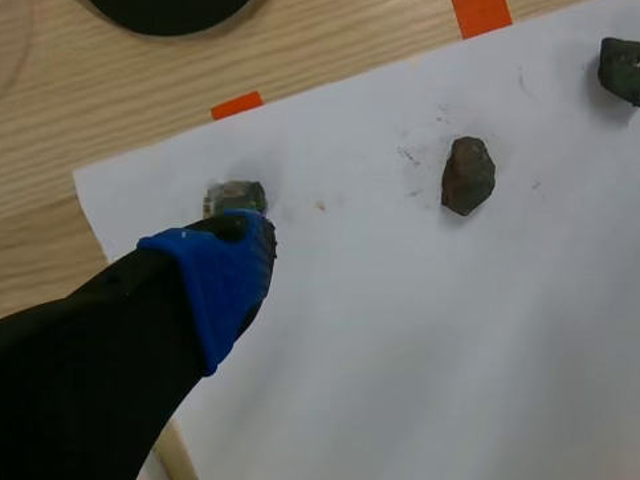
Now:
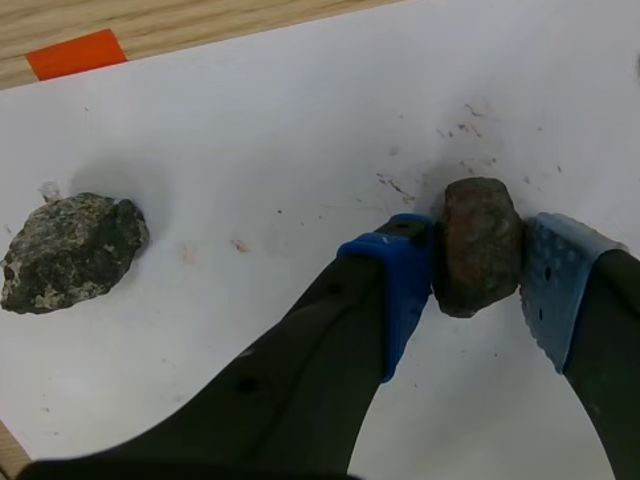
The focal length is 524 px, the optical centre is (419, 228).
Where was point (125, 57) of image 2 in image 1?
[262, 103]
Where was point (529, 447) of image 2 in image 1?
[515, 333]
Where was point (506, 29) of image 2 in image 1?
[453, 67]
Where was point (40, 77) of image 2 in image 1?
[215, 118]
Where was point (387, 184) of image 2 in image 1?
[403, 154]
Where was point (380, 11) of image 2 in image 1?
[391, 66]
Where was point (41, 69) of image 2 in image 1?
[217, 114]
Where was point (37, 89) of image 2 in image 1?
[214, 125]
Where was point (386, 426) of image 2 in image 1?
[418, 329]
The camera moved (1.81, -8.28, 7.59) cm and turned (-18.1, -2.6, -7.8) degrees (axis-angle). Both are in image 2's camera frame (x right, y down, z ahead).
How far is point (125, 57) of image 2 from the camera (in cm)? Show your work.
Match in image 1: (262, 103)
Lens distortion: small
With the camera's turn undone = (262, 103) rotated by (18.1, 2.6, 7.8) degrees = (300, -113)
Parallax in x = 300 - 125 = 175 px
Pixels from centre = 300 - 419 = -119 px
Depth = (focal length * move right - pixels from centre * move ahead) / parallax = (524 * 1.81 - (-119) * 7.59) / 175 = (948.44 - (-903.21)) / 175 = 1851.65 / 175 = 10.6 cm
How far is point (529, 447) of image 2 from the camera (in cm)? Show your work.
Match in image 1: (515, 333)
Lens distortion: small
With the camera's turn undone = (515, 333) rotated by (18.1, 2.6, 7.8) degrees = (534, 180)
Parallax in y = 180 - 447 = -267 px
Pixels from centre = 180 - 228 = -48 px
Depth = (focal length * move down - pixels from centre * move ahead) / parallax = (524 * (-8.28) - (-48) * 7.59) / (-267) = (-4338.72 - (-364.32)) / (-267) = -3974.4 / (-267) = 14.9 cm
